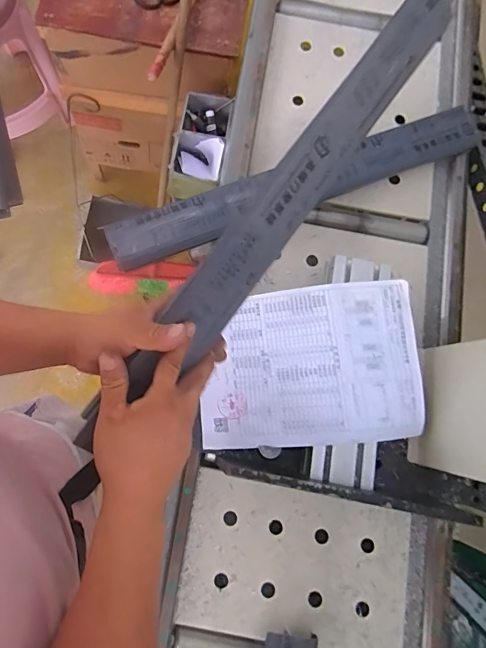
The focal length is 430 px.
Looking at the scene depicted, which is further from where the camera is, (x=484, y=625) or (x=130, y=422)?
(x=484, y=625)

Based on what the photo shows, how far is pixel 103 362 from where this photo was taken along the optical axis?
37.2 cm

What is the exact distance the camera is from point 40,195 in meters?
1.459

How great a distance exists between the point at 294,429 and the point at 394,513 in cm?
21.4

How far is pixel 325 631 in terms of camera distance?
647mm

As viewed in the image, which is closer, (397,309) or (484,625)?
(397,309)

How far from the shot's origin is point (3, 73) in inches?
58.18

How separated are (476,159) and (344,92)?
0.434 m

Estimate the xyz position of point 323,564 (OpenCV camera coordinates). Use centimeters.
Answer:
(10.1, 33.2, 65.7)

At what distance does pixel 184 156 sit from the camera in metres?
0.944

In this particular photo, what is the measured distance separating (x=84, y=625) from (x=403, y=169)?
75.5 cm

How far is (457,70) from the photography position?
0.845 meters

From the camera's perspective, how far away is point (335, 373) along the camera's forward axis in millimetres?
611

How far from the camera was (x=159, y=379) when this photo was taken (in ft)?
1.281

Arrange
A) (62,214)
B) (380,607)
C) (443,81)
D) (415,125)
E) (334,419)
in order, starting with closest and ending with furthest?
(334,419)
(380,607)
(415,125)
(443,81)
(62,214)

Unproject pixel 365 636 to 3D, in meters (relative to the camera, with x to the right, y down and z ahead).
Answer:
(0.153, 0.418, 0.651)

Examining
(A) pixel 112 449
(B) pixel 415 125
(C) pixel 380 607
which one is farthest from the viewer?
(B) pixel 415 125

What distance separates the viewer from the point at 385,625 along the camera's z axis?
0.653m

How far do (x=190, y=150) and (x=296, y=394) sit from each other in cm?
60.9

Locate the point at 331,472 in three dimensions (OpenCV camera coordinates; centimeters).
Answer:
(10.1, 18.3, 58.7)

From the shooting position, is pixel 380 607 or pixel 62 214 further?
pixel 62 214

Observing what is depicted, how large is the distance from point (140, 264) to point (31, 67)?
1.434m

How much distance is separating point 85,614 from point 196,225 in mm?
493
